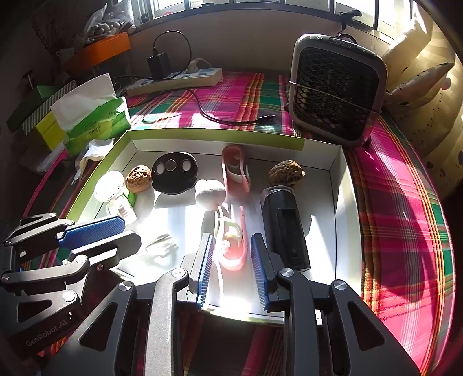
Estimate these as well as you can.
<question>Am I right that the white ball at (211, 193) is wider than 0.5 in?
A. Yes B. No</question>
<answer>A. Yes</answer>
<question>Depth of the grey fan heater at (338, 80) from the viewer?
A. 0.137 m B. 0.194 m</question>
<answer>A. 0.137 m</answer>
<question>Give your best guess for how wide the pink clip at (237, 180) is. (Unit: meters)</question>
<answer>0.022 m</answer>
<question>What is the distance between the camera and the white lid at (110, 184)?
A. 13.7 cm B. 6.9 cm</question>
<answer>A. 13.7 cm</answer>
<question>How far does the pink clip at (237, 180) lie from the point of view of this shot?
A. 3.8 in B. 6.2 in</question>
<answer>B. 6.2 in</answer>
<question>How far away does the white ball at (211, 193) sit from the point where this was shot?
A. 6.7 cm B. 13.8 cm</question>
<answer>B. 13.8 cm</answer>
